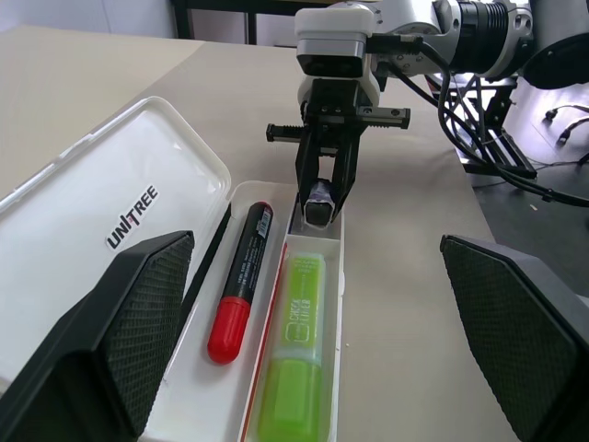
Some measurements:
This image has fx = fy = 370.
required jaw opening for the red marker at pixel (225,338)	1.7 cm.
